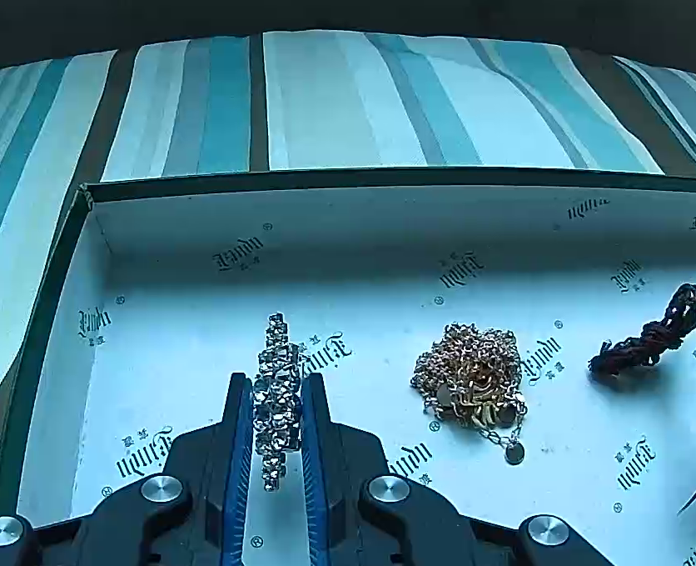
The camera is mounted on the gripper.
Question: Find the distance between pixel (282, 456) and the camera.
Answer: ~12.0 cm

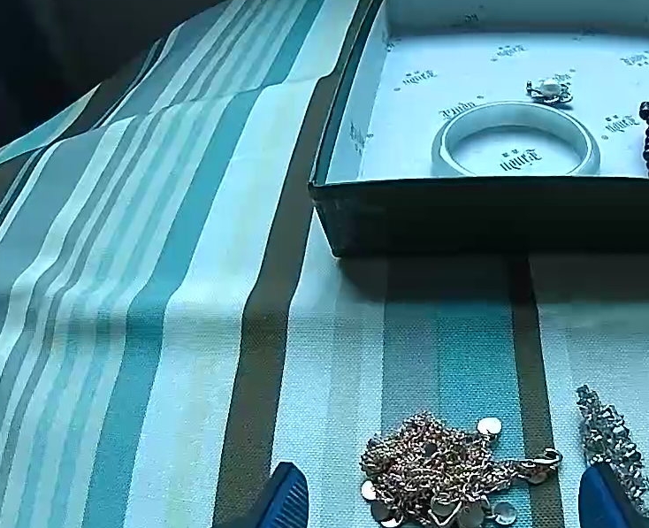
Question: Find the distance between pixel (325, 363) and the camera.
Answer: ~17.1 cm

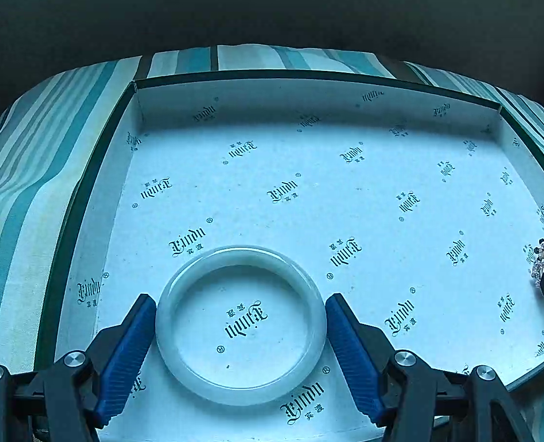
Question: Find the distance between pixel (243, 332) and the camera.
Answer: ~11.8 cm

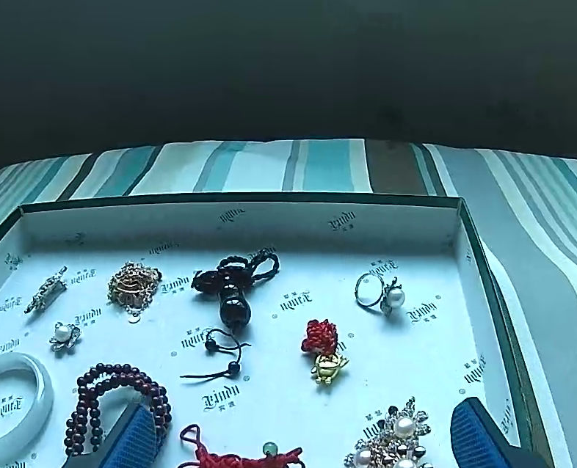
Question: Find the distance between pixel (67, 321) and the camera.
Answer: ~25.6 cm

